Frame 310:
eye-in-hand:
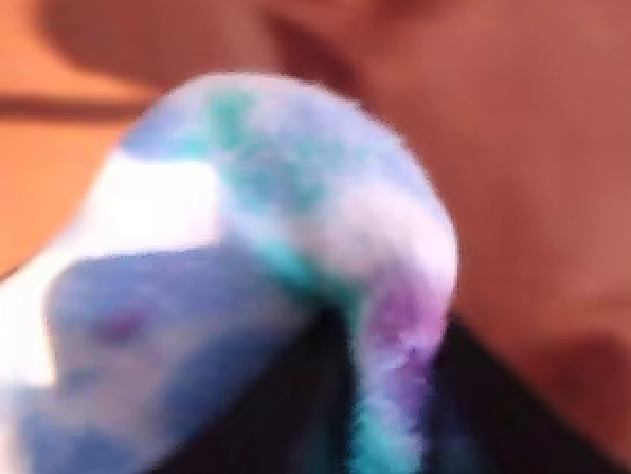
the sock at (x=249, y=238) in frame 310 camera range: 11 centimetres
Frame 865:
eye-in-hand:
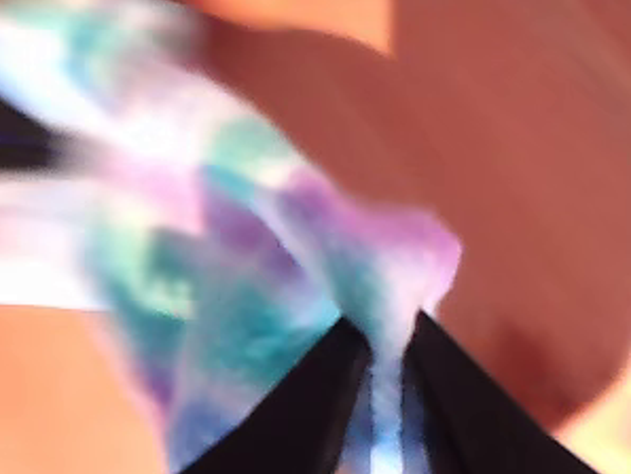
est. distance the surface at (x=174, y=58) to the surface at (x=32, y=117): 4 centimetres
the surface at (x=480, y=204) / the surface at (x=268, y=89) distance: 6 centimetres
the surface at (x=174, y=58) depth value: 25 centimetres
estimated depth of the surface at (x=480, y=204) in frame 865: 24 centimetres
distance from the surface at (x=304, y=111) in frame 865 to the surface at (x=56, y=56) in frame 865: 6 centimetres
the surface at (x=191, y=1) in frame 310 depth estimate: 15 centimetres
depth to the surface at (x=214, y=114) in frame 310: 11 centimetres
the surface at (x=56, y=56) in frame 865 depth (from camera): 25 centimetres
